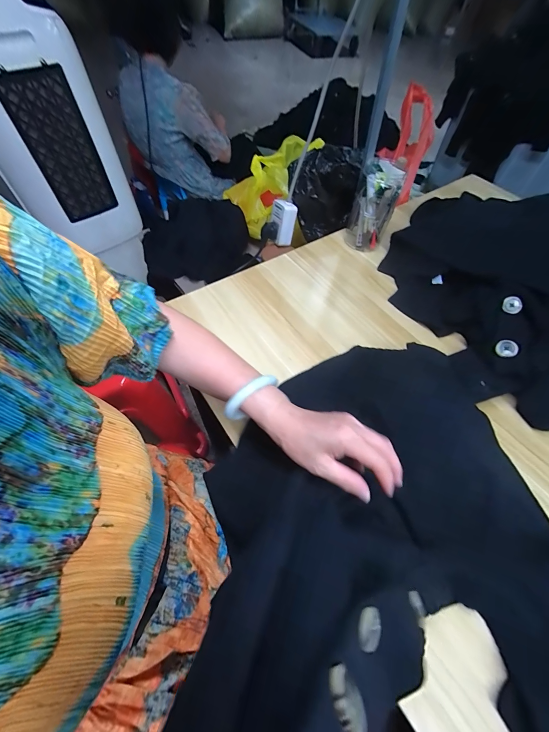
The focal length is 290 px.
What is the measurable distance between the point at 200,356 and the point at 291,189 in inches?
20.89

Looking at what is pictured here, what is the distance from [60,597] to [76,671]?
4.2cm

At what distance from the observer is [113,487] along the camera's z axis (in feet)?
0.710

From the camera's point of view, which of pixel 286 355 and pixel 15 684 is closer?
pixel 15 684

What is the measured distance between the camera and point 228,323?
0.524m

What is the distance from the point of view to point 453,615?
1.029 feet

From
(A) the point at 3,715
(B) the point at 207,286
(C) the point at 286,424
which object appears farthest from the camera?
(B) the point at 207,286

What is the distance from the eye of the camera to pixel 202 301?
0.546m

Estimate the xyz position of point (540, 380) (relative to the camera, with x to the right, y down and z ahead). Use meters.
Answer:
(0.401, 0.021, 0.437)

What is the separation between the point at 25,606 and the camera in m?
0.160

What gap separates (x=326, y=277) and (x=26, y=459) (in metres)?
0.550

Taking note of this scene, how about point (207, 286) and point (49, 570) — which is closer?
point (49, 570)

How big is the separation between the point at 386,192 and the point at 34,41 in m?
0.963

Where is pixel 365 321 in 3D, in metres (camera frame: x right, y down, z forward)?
(0.169, -0.082, 0.540)

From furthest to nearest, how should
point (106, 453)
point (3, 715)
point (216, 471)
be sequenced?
1. point (216, 471)
2. point (106, 453)
3. point (3, 715)

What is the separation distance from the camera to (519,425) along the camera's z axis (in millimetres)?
434

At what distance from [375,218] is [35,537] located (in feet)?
2.214

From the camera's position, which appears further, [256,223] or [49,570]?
[256,223]

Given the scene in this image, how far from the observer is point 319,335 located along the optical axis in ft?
1.696

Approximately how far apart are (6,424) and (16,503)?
0.046m

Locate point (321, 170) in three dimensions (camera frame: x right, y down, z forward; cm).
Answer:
(9.9, -41.4, 61.4)

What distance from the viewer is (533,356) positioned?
433mm

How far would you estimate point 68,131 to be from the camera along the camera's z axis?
2.846ft
